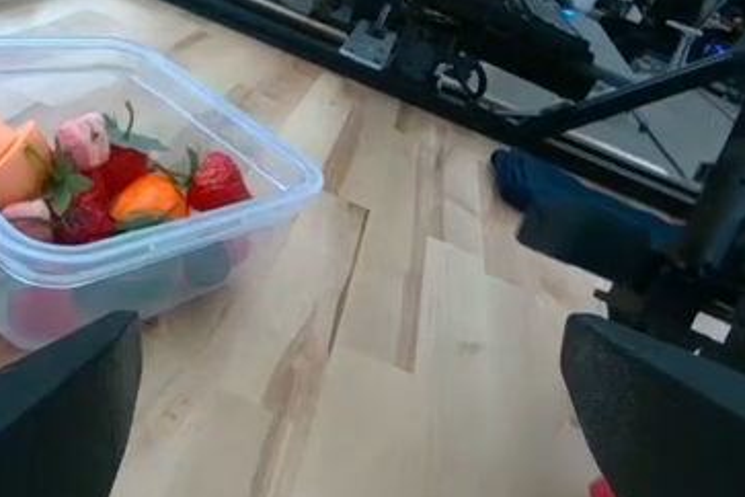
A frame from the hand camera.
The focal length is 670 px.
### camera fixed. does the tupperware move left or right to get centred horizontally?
Right

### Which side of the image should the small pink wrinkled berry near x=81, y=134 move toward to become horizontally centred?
Right

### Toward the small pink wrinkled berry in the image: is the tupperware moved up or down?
Up

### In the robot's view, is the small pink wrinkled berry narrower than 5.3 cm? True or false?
True

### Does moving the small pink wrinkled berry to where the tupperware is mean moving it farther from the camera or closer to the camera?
Closer

